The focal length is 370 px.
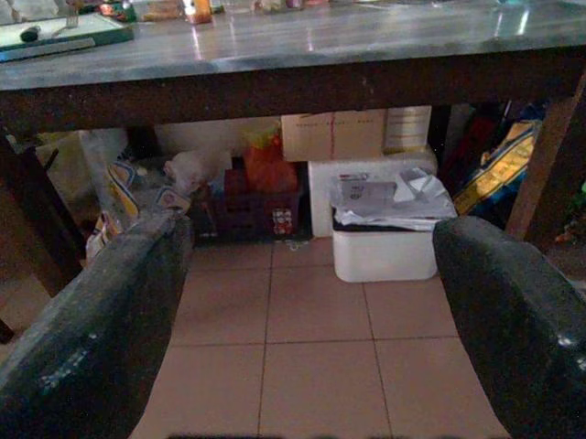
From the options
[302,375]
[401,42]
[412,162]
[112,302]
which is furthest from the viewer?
[412,162]

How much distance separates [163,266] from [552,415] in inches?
3.05

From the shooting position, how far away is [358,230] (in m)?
0.946

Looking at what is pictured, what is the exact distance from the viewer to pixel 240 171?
1.193m

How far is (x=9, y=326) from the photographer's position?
106.1cm

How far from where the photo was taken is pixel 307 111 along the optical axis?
56.7 cm

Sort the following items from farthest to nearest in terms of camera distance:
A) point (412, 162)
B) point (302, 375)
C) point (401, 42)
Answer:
point (412, 162), point (302, 375), point (401, 42)

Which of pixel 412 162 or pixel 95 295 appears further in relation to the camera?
pixel 412 162

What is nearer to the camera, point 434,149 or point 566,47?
point 566,47

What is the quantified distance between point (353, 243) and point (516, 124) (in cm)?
48.7

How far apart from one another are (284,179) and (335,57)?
2.288 ft

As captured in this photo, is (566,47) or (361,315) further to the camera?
(361,315)

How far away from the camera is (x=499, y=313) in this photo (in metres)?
0.072

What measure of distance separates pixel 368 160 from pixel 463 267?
1032 millimetres

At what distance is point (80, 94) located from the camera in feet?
1.833

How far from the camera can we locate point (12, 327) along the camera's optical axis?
1.058 metres

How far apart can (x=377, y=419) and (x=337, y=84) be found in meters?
0.686

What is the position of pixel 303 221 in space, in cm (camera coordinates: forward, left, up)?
(128.2, -3.4, -1.8)

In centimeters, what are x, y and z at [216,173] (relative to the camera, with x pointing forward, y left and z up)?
(126.1, 26.3, 14.8)

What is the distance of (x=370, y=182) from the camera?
3.365 ft

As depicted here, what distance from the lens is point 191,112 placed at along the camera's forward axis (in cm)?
57.3

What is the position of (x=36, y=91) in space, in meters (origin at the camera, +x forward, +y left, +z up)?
(0.556, 0.390, 0.189)
